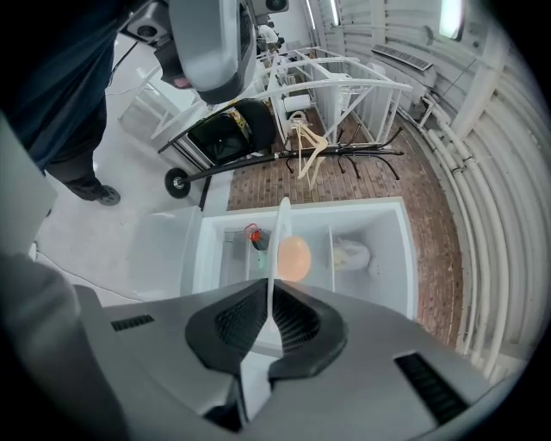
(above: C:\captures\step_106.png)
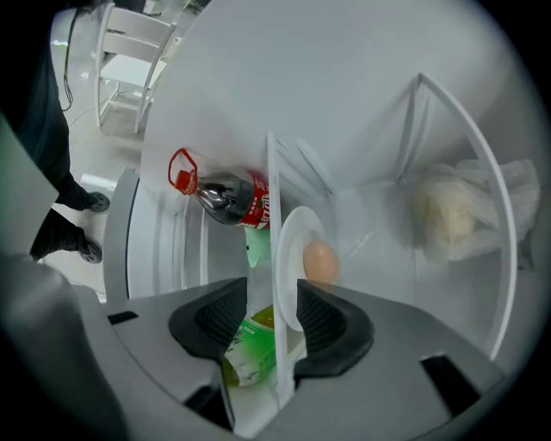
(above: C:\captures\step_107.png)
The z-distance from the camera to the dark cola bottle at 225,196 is 195 mm.
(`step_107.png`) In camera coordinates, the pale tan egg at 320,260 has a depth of 144 mm.
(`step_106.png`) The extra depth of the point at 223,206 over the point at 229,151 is 206 mm.
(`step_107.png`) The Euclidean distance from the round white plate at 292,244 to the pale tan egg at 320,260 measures 41 mm.
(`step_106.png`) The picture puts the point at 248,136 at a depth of 1036 mm.
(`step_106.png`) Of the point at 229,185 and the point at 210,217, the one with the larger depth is the point at 229,185.
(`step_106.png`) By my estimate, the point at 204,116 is 744 mm from the camera.
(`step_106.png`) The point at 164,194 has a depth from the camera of 908 mm.
